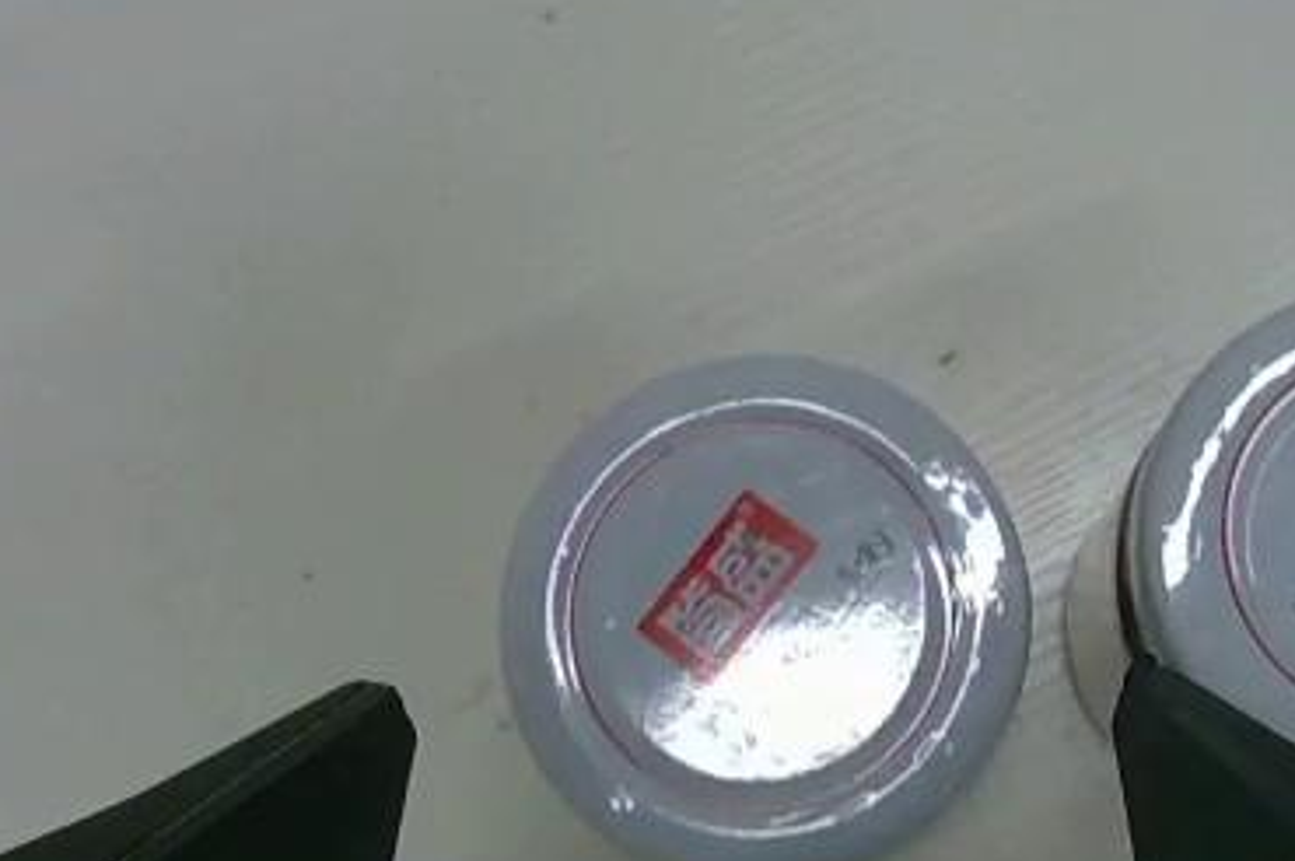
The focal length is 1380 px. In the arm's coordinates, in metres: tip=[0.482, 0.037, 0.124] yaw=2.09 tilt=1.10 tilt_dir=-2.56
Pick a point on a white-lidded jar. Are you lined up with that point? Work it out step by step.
White-lidded jar: pixel (764, 586)
Spot straight below the gripper: (765, 713)
Error right in the image ≈ 0.000 m
Error up in the image ≈ 0.015 m
Image right, in the arm's axes = (cos(yaw), sin(yaw)) = (cos(2.09), sin(2.09)) = (-0.496, 0.868)
Image up, in the arm's axes = (-sin(yaw), cos(yaw)) = (-0.868, -0.496)
Move = error right × image right + error up × image up = 0.000 × (-0.496, 0.868) + 0.015 × (-0.868, -0.496) = (-0.013, -0.007) m
Target = tip + move = (0.482, 0.037) + (-0.013, -0.007) = (0.469, 0.030) m
Length of the move = √((-0.013)² + (-0.007)²) = 0.015 m
Lined up (within 0.02 m)? 0.015 < 0.02, so yes
